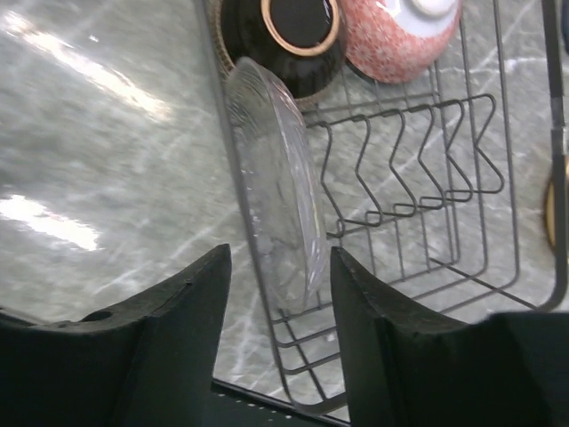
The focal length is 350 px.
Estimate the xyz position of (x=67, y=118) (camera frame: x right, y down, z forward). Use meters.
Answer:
(-0.165, -0.068, 0.255)

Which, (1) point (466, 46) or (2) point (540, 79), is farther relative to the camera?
(2) point (540, 79)

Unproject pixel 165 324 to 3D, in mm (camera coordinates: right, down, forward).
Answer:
(-27, 25, 76)

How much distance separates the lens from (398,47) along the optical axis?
0.274 m

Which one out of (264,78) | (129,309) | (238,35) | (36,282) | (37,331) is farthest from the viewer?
(36,282)

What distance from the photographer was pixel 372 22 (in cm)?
26.6

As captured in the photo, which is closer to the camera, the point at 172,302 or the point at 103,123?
the point at 172,302

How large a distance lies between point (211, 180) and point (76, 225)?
0.107 meters

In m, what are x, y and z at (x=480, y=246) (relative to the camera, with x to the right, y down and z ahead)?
(0.219, 0.041, 0.403)

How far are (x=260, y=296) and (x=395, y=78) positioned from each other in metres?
0.229

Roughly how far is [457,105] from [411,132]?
0.222 feet

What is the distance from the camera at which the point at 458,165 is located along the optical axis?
382mm

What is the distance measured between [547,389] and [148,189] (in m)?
0.286

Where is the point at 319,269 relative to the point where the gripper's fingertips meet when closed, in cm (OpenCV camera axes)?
(1.8, 0.8, 1.2)

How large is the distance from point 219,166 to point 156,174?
0.050 meters

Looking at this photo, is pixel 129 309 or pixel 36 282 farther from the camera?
pixel 36 282

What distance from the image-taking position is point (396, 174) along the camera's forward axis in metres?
0.356

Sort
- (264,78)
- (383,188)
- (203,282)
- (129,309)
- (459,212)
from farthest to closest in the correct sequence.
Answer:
1. (459,212)
2. (383,188)
3. (264,78)
4. (203,282)
5. (129,309)

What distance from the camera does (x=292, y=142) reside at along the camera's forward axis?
0.152 metres

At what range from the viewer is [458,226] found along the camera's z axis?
0.389 m

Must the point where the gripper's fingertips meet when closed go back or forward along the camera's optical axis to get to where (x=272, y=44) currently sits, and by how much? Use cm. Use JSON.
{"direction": "forward", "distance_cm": 6.9}

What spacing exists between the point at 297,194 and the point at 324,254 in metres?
0.032

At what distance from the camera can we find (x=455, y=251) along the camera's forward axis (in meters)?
0.391

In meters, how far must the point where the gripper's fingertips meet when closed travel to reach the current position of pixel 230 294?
0.175

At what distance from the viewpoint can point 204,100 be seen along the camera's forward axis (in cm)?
28.7

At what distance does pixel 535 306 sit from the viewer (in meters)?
0.444

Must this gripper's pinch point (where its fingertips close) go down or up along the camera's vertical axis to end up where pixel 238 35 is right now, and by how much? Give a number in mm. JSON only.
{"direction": "up", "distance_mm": 133}
